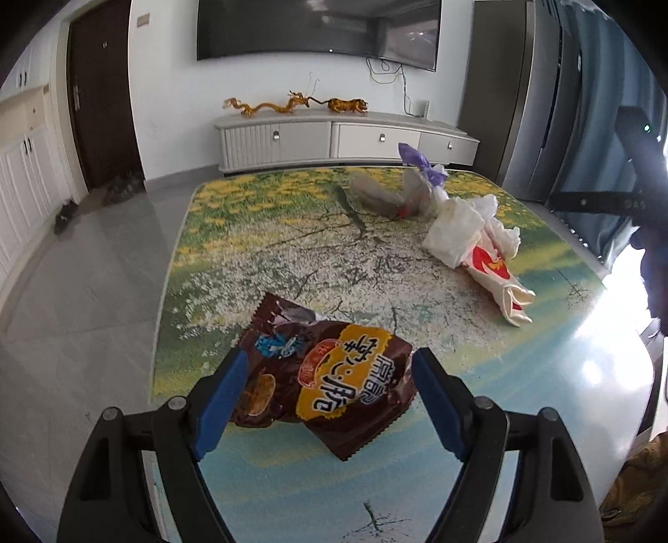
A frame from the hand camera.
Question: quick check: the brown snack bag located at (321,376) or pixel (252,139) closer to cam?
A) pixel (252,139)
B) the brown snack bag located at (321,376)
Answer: B) the brown snack bag located at (321,376)

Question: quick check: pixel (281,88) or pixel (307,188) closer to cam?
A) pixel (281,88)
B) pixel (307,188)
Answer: B) pixel (307,188)

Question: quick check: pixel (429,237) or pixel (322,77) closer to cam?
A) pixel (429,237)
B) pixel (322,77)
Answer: A) pixel (429,237)

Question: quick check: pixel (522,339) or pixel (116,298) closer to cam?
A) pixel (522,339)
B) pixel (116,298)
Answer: A) pixel (522,339)

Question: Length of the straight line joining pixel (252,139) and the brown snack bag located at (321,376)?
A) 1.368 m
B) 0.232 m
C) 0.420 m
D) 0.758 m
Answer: A) 1.368 m

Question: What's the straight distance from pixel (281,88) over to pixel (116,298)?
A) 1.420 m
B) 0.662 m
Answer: A) 1.420 m

